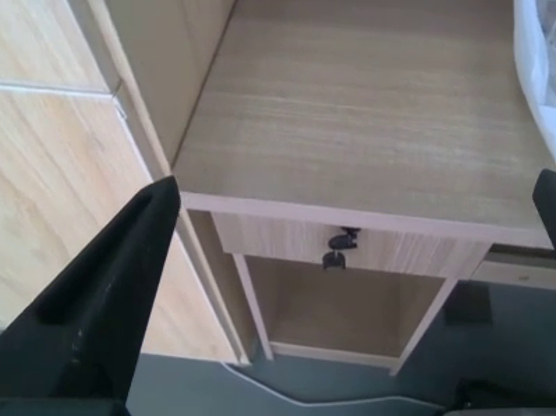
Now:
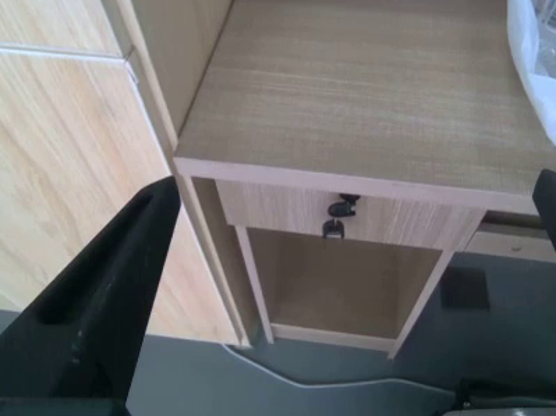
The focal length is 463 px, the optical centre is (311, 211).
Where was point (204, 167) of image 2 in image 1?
[198, 200]
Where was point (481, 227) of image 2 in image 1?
[487, 257]
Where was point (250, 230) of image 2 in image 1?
[247, 257]
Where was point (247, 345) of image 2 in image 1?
[246, 363]
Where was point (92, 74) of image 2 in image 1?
[78, 109]
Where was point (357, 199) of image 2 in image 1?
[358, 232]
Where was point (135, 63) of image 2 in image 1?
[124, 97]
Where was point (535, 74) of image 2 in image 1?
[546, 106]
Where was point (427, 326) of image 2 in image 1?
[429, 342]
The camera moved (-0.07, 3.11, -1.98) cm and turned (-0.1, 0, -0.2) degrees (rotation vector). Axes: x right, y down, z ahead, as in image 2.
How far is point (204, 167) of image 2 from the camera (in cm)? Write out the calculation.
Same point in image 1: (198, 200)
Lens distortion: small
With the camera's turn undone = (198, 200) rotated by (0.1, 0, 0.2) degrees = (198, 199)
Disparity in y = 199 − 167 = 32 px
Pixels from centre = 199 − 211 = -12 px
Depth = (focal length × move down − pixels from centre × move ahead) / disparity = (463 × 3.11 − (-12) × (-1.98)) / 32 = (1439.93 − 23.76) / 32 = 1416.17 / 32 = 44.3 cm
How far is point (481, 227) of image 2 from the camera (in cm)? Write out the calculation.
Same point in image 1: (487, 257)
Lens distortion: small
With the camera's turn undone = (487, 257) rotated by (0.1, 0, 0.2) degrees = (487, 257)
Disparity in y = 257 − 227 = 30 px
Pixels from centre = 257 − 211 = 46 px
Depth = (focal length × move down − pixels from centre × move ahead) / disparity = (463 × 3.11 − 46 × (-1.98)) / 30 = (1439.93 − (-91.08)) / 30 = 1531.01 / 30 = 51.0 cm
